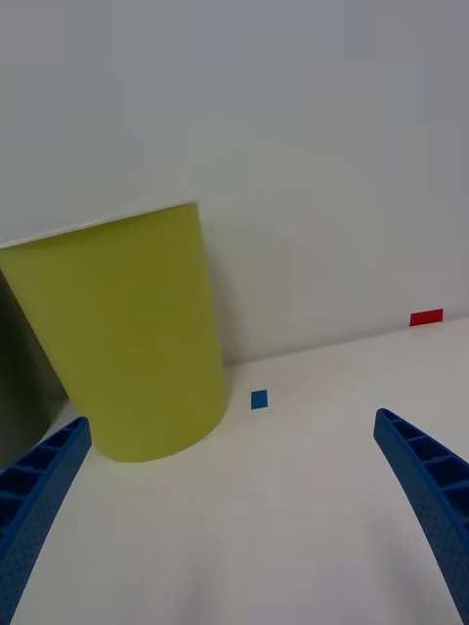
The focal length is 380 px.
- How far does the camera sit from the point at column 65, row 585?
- Roughly 26.4 cm
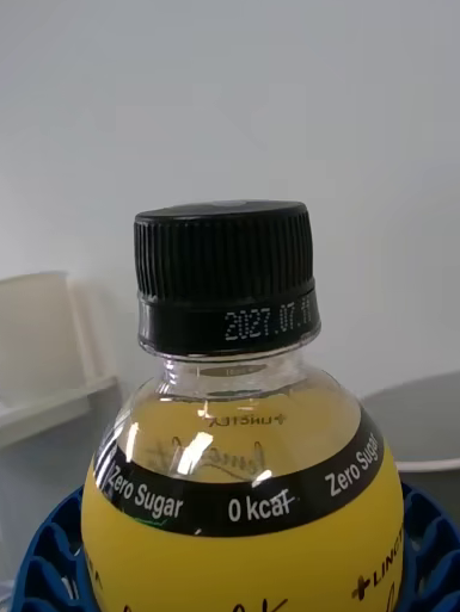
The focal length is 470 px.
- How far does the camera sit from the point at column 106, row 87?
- Roughly 75.3 cm
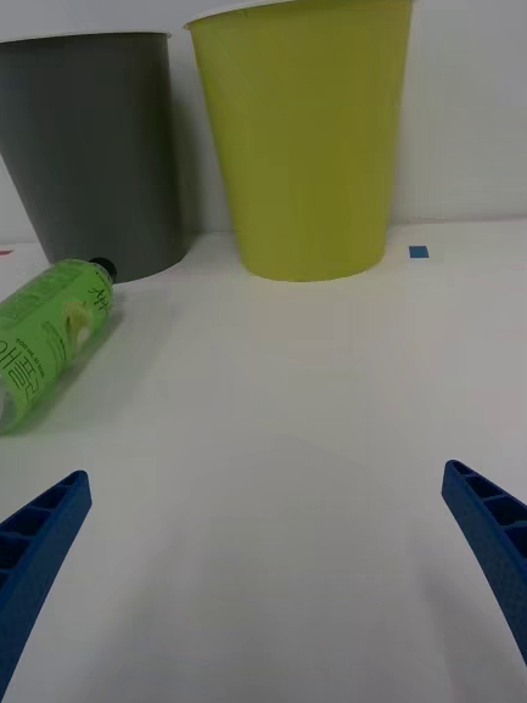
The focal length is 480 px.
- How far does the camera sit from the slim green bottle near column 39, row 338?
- Roughly 30.9 cm
